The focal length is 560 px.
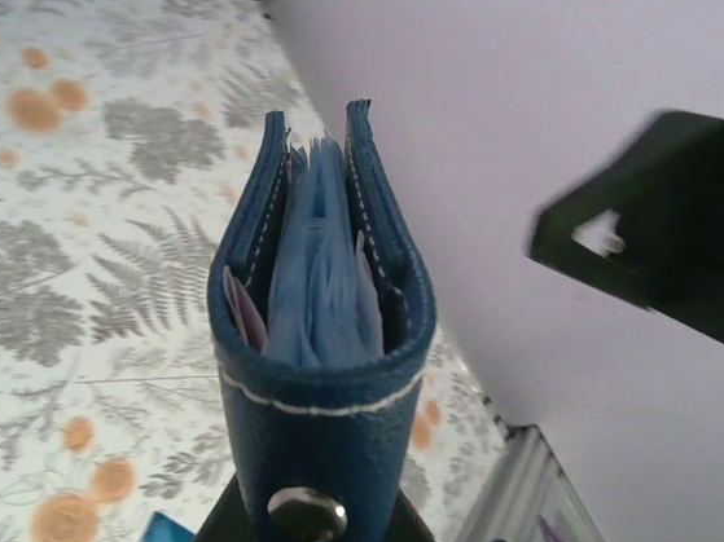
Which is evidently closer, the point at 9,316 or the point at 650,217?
the point at 650,217

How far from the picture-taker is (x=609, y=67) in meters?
0.635

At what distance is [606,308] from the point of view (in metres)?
0.725

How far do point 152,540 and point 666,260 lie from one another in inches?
13.58

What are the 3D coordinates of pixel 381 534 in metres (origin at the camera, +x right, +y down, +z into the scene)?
(0.002, 0.029, 0.062)

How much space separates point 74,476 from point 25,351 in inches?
3.44

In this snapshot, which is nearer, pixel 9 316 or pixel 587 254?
pixel 587 254

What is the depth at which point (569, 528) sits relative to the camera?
779 millimetres

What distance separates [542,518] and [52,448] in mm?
619

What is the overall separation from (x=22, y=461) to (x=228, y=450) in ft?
0.504

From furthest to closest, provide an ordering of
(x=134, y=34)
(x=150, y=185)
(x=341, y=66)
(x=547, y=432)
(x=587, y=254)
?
(x=547, y=432)
(x=341, y=66)
(x=134, y=34)
(x=150, y=185)
(x=587, y=254)

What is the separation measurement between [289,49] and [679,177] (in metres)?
0.690

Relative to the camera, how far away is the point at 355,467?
49 millimetres

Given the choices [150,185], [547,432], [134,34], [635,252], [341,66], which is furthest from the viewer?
[547,432]

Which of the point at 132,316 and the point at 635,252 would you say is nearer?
the point at 635,252

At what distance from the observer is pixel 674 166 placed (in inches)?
6.95

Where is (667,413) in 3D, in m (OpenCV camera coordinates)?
(0.378, 0.178, 0.737)

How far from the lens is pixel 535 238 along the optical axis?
0.162 meters

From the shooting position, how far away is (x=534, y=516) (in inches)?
28.54

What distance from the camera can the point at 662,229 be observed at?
18.9 centimetres

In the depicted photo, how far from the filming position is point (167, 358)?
42.3 cm

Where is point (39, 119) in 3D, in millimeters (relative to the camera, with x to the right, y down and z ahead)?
(-254, -119, 415)

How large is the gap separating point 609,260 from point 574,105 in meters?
0.539
